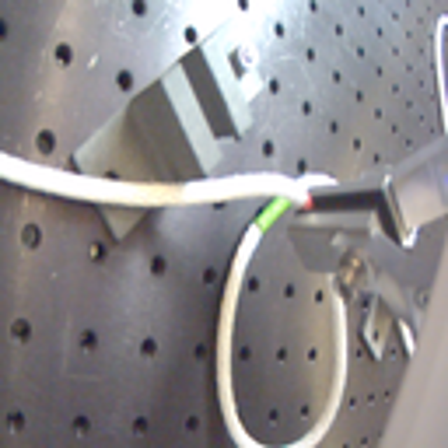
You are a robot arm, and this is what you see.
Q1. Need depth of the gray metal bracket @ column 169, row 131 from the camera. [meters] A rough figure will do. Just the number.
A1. 0.12

